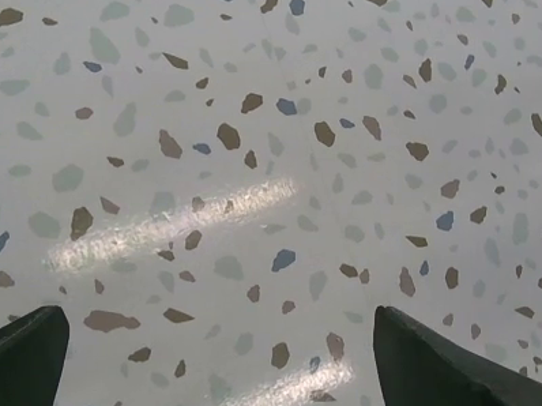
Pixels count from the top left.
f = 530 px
- the point at column 33, row 75 depth from viewpoint: 31.6 centimetres.
- the point at column 34, row 225 depth from viewpoint: 29.7 centimetres.
- the point at column 386, row 255 depth from viewpoint: 37.5 centimetres.
- the point at column 90, row 275 depth from viewpoint: 30.1 centimetres.
- the point at column 82, row 157 depth from viewpoint: 31.5 centimetres.
- the point at column 305, row 38 depth from viewpoint: 39.3 centimetres.
- Euclidean distance the point at column 33, row 75 to the point at column 282, row 319: 21.4 centimetres.
